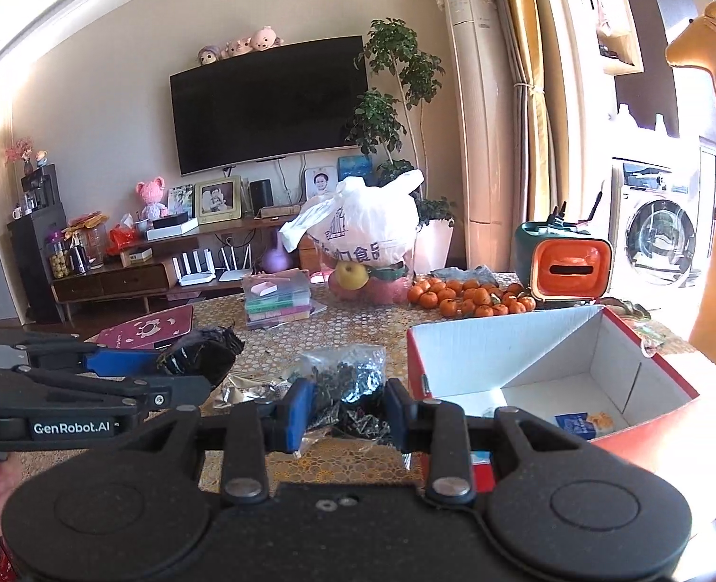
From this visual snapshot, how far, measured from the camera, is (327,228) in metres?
0.646

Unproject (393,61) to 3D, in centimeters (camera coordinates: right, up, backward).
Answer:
(19.0, 120.6, -156.7)

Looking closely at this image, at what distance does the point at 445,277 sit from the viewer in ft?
2.675

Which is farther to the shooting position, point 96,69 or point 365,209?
point 96,69

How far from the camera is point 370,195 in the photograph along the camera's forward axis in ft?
2.095

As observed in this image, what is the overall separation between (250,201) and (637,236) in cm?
221.5

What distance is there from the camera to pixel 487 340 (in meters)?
0.405

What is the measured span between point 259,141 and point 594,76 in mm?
1831

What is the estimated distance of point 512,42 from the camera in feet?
3.957

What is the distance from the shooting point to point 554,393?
1.319 ft

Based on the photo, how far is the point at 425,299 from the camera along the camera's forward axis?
2.233 ft

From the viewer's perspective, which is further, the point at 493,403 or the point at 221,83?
the point at 221,83

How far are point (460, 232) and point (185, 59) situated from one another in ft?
6.645

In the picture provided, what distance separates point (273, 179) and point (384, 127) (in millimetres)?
776

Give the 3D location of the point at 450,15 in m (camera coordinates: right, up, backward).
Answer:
(0.486, 1.430, -1.369)

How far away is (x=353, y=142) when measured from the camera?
187.2 cm

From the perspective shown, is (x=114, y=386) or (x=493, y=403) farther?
(x=493, y=403)
